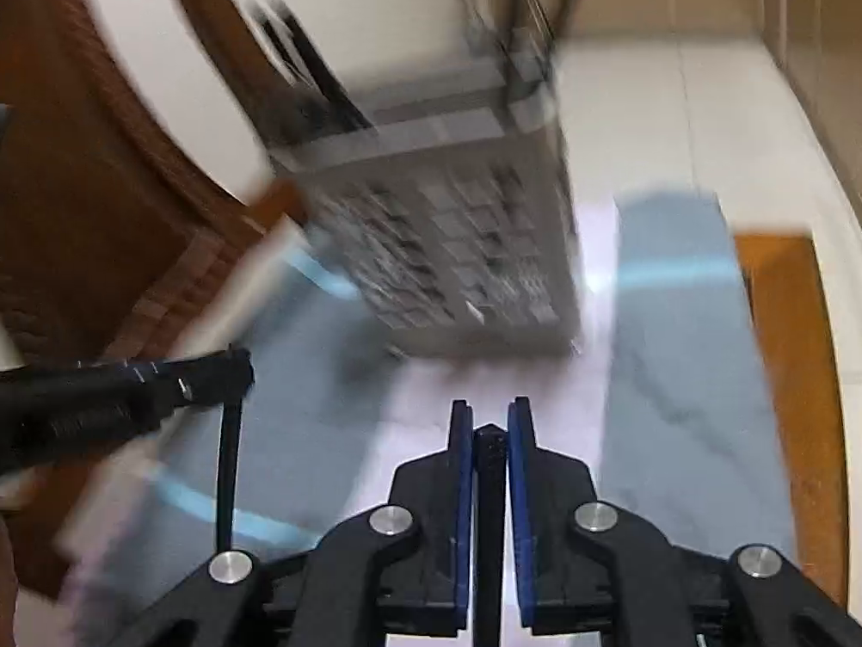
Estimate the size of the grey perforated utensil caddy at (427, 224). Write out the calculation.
True size ≈ 17.9 cm
Endpoints: (409, 79), (445, 355)
Apparent size = √((445 − 409)² + (355 − 79)²) = 278 px
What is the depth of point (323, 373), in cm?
36.6
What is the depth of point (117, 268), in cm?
26.9
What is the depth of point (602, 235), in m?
0.397
